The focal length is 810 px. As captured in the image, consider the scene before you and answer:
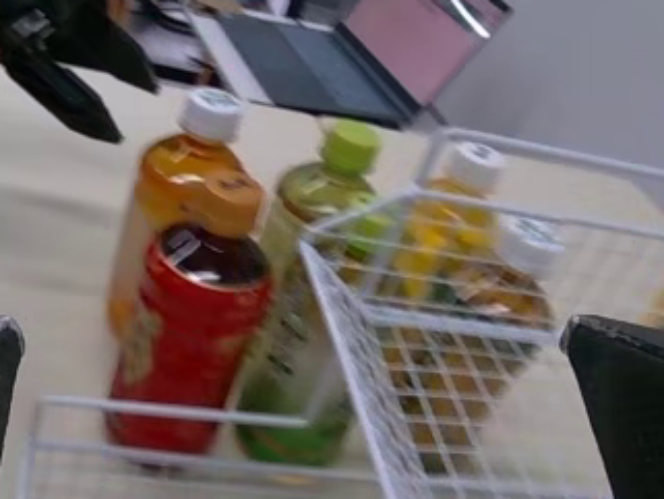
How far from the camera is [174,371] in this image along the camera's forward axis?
14.49 inches

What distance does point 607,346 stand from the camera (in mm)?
100

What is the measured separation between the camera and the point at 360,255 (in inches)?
14.84

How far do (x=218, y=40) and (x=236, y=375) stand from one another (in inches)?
38.40

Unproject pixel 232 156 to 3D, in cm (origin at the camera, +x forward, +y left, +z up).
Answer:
(41.5, 5.1, 4.8)

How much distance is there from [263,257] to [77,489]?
15.0cm

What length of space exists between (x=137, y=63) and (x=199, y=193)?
0.550 ft

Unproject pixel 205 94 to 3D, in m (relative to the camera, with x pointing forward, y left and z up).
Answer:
(0.409, 0.064, 0.079)

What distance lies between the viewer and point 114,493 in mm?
392

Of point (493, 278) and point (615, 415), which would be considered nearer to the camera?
point (615, 415)

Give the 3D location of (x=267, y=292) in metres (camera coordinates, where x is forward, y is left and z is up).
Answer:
(0.365, 0.029, -0.020)

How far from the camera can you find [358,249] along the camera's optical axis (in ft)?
1.226

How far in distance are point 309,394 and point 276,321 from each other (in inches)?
1.65

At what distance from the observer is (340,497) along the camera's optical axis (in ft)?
1.432

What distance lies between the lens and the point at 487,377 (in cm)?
41.0

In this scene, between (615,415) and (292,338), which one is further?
(292,338)

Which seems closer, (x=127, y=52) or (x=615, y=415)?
(x=615, y=415)

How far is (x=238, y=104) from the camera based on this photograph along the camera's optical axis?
1.359 feet

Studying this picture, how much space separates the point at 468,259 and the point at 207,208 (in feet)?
0.410

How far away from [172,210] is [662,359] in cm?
32.9

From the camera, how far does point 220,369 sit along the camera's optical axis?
14.66 inches
